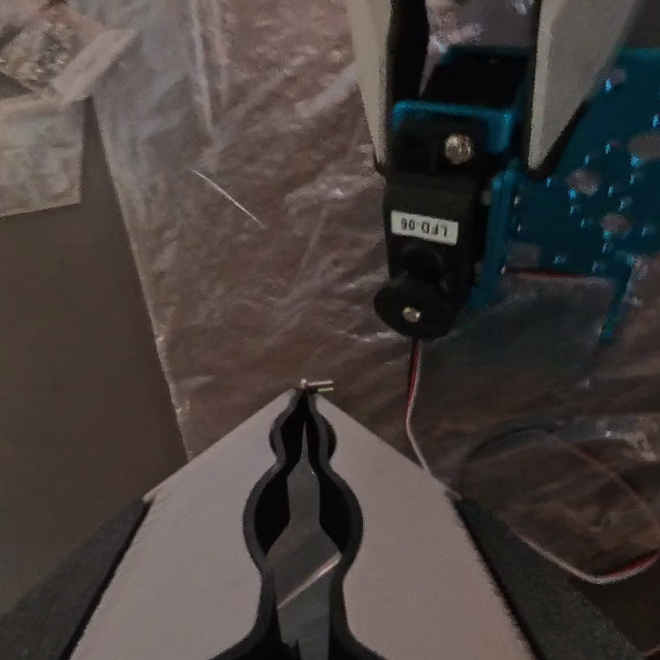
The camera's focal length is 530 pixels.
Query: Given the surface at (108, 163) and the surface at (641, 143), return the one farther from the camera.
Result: the surface at (108, 163)
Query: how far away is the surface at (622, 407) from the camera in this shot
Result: 15.0 cm
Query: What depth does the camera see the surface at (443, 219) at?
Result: 12.3 cm
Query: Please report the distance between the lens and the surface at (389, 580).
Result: 7.3 cm
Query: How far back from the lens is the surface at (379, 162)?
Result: 13.7 cm
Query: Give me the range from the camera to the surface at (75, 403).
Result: 17.3 cm
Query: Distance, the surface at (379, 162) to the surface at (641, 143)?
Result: 6.0 cm
